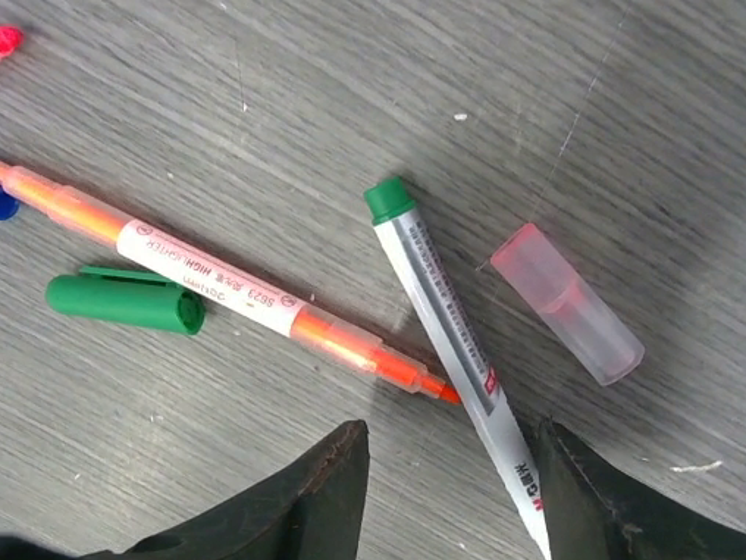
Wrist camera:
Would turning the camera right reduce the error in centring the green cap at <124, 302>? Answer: No
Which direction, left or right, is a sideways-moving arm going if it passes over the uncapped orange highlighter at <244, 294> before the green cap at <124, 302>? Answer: Left
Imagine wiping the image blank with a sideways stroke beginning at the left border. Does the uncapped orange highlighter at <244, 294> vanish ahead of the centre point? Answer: Yes
